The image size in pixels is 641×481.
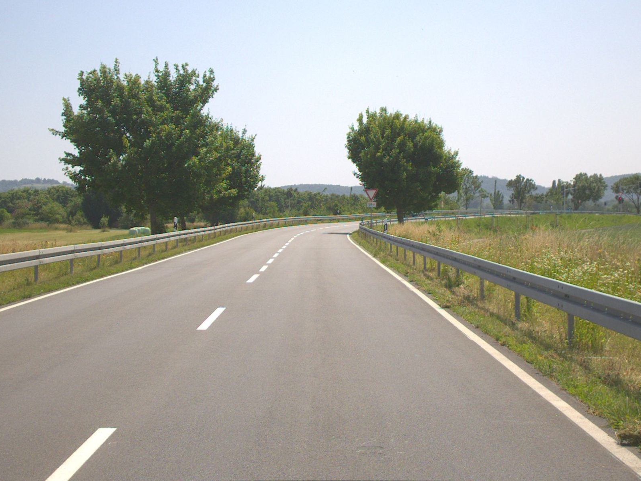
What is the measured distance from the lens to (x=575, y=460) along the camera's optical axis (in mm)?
8553

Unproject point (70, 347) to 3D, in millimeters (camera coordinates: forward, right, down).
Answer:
(15283, -2779, 1182)

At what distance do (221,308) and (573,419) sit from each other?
11.7 metres

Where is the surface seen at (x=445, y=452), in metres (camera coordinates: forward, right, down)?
(8.78, 0.80, 1.34)

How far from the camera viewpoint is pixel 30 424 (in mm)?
9833

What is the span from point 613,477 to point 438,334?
354 inches

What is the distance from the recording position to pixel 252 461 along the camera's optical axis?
8407 millimetres

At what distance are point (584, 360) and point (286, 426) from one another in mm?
4667

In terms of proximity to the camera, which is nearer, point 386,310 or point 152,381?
point 152,381

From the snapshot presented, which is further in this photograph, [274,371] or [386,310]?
[386,310]

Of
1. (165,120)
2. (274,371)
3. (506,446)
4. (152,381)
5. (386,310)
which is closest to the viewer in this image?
(506,446)

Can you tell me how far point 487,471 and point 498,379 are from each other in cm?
450

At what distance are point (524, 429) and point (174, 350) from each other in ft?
20.2

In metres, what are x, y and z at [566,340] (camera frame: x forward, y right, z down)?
(15.55, 2.79, 1.13)

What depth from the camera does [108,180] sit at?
74205mm

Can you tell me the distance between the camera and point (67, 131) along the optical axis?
241 feet

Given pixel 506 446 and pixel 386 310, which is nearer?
pixel 506 446

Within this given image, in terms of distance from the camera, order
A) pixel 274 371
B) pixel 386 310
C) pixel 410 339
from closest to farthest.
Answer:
pixel 274 371
pixel 410 339
pixel 386 310

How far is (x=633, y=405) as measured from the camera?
10142 millimetres

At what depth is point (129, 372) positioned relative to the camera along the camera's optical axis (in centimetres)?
1300

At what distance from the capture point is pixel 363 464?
8238 millimetres

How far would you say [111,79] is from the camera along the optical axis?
7113cm

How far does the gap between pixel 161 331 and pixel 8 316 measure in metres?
3.48
